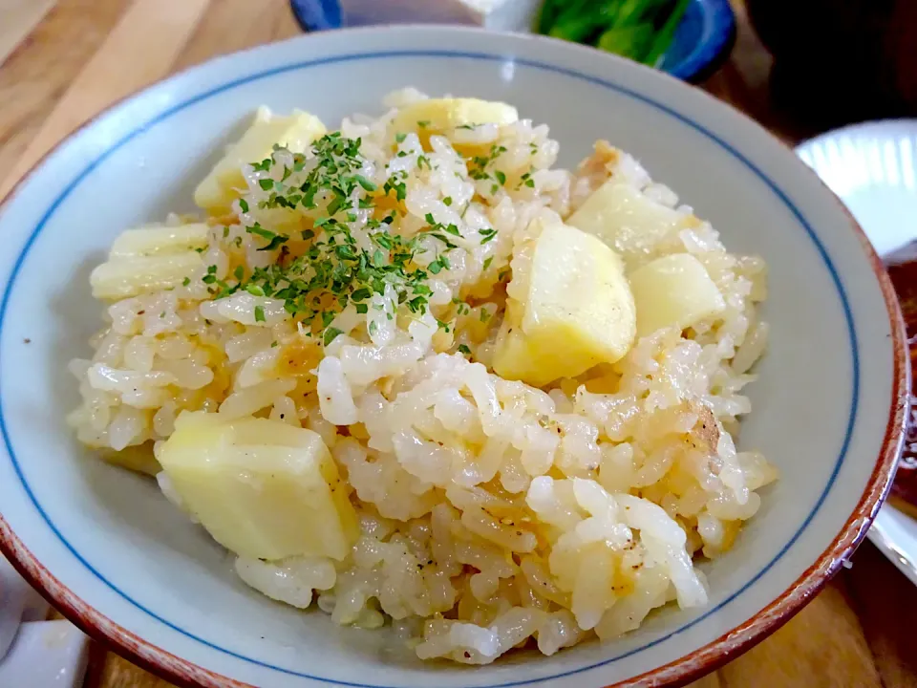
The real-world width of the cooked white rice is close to 9.0 cm.
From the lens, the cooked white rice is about 13.2 cm away.
